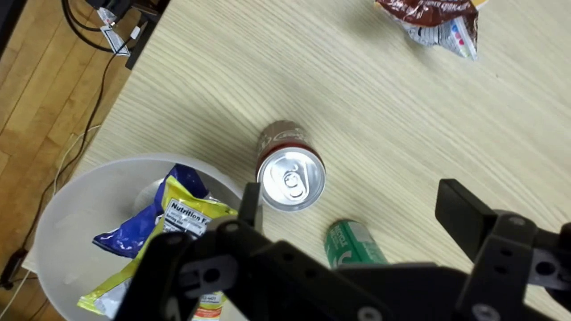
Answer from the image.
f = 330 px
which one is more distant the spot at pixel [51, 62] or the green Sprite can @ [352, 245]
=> spot at pixel [51, 62]
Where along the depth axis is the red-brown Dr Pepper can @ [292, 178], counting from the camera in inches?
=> 10
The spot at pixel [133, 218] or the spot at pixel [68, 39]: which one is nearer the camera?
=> spot at pixel [133, 218]
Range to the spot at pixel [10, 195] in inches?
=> 47
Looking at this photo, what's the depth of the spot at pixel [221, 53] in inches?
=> 13
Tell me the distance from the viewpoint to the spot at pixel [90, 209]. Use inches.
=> 13
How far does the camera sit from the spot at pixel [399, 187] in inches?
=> 15
